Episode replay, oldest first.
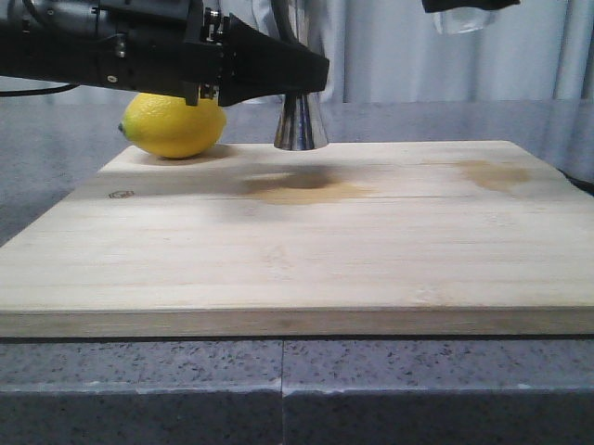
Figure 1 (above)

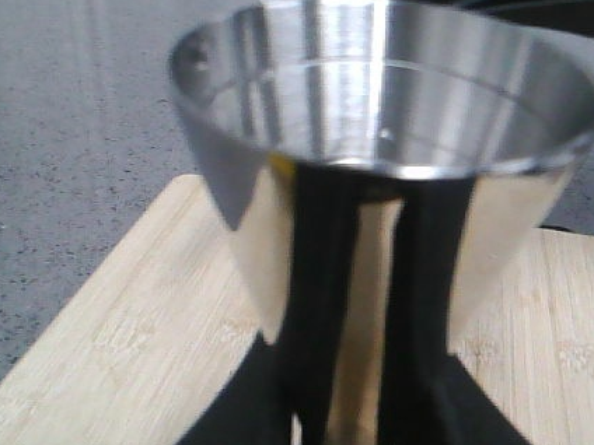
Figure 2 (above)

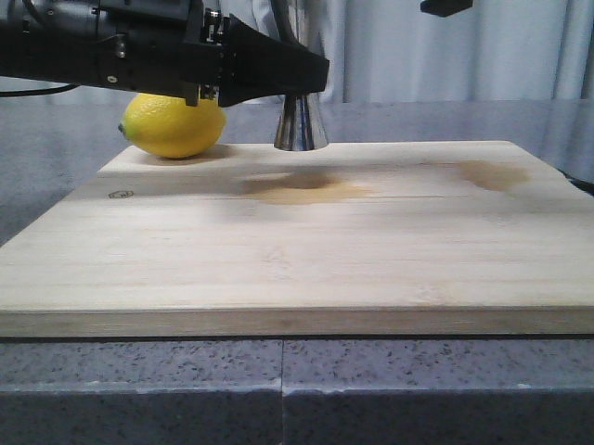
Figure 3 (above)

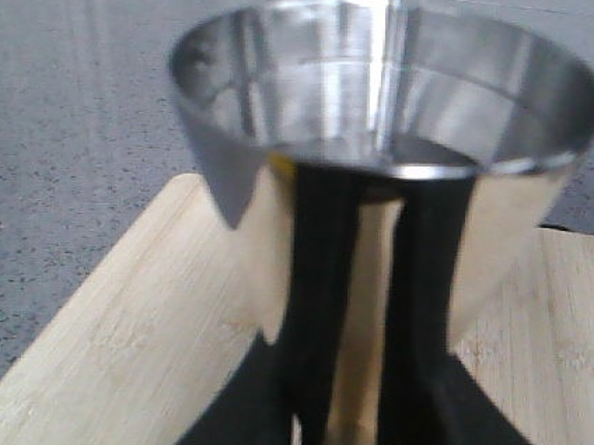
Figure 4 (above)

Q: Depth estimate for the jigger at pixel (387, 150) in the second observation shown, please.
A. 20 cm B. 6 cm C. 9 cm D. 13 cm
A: C
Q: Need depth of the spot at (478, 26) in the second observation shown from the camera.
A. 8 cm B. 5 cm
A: A
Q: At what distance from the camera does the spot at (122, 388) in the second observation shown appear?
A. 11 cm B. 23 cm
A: B
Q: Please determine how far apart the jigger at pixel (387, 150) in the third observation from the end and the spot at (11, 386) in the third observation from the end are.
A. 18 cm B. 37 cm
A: A
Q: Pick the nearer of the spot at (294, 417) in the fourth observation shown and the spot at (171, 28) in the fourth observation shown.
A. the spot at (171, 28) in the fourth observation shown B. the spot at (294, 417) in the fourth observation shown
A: B
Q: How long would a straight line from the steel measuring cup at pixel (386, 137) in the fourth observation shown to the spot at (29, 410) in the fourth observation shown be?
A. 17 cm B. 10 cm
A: A
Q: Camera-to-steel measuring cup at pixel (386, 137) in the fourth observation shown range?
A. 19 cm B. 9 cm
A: B
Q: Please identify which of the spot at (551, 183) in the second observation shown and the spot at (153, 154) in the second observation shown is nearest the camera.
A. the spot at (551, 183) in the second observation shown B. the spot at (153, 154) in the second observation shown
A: A
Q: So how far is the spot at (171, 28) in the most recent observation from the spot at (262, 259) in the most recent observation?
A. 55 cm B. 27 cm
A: A
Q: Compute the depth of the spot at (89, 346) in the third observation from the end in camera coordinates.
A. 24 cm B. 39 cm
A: A
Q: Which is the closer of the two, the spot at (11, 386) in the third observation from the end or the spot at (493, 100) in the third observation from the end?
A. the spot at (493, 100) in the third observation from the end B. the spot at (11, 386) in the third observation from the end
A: A
